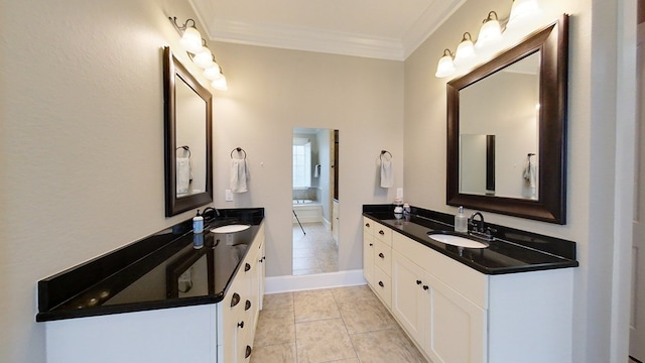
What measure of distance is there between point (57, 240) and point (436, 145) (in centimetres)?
251

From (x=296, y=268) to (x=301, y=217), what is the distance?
0.59 metres

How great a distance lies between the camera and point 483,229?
163 cm

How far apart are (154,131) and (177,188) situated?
417mm

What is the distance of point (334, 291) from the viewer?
253cm

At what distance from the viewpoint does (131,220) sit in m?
1.15

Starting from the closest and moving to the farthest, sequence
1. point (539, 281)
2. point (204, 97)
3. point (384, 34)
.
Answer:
point (539, 281), point (204, 97), point (384, 34)

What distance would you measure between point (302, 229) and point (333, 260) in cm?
51

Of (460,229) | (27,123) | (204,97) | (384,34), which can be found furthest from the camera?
(384,34)

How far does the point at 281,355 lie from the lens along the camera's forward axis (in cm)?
165

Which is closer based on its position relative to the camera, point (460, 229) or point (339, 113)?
point (460, 229)

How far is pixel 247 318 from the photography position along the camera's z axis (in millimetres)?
1404

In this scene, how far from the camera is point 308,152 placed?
277 centimetres

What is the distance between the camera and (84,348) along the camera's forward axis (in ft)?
2.55

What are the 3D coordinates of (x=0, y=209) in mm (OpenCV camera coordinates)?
(-883, 76, 628)

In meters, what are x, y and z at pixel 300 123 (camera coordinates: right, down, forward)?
(-0.24, -0.64, 2.53)

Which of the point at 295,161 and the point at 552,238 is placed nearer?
the point at 552,238

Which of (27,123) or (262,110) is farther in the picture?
(262,110)

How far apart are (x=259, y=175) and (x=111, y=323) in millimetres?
1773

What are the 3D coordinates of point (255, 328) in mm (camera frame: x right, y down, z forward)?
(-532, 1164, 1818)

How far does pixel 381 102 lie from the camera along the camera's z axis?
270 centimetres

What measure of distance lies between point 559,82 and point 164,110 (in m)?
2.24

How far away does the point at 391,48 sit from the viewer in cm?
264
